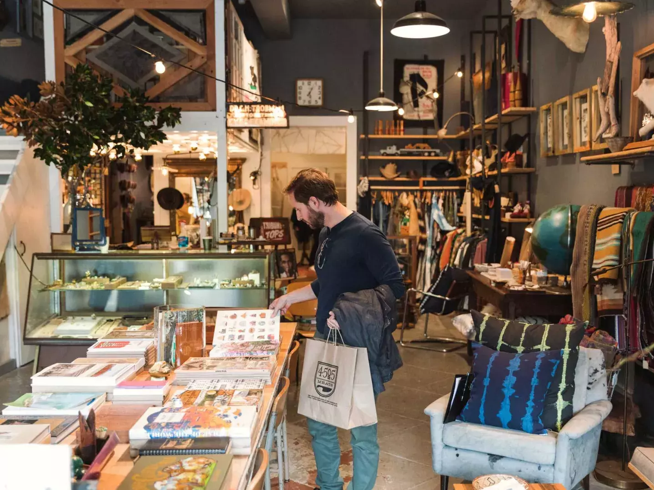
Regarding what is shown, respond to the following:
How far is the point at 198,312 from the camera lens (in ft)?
9.45

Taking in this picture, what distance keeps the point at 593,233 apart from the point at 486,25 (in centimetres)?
548

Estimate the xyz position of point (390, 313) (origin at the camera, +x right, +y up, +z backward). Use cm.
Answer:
(29, -31, -285)

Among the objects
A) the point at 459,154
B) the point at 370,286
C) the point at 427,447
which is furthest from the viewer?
the point at 459,154

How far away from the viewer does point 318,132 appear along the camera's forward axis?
1096cm

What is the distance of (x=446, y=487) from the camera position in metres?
3.12

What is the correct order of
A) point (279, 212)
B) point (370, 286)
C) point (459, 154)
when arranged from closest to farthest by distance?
1. point (370, 286)
2. point (459, 154)
3. point (279, 212)

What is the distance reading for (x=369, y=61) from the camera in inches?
378

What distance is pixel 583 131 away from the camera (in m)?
5.27

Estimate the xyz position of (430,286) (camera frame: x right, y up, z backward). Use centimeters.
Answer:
(136, -54, -833)

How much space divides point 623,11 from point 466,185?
549 centimetres

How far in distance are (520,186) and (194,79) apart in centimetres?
380

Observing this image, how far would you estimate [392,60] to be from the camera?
9581mm

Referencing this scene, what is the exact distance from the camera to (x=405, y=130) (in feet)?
32.0

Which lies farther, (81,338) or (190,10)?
(190,10)

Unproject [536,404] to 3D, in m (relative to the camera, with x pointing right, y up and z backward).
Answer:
(0.99, -0.75, -2.97)

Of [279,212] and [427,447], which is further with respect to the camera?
[279,212]

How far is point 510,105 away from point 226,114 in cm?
299

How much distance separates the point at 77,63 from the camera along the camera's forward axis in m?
6.51

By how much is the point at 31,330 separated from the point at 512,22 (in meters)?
5.98

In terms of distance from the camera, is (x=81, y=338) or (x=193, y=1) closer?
(x=81, y=338)

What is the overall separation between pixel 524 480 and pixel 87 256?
4016 mm

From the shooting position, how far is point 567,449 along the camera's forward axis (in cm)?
279
